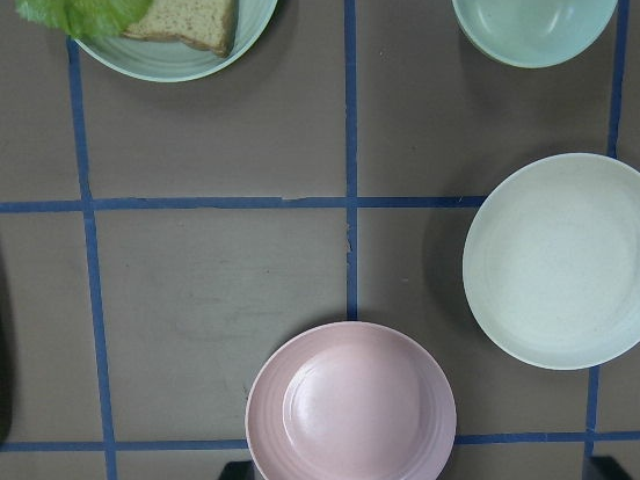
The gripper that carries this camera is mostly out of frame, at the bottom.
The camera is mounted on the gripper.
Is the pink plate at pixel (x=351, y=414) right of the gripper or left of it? left
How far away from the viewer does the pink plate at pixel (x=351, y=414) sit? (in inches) 21.1 inches
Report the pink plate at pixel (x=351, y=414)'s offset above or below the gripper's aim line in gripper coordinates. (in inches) 4.8 inches down
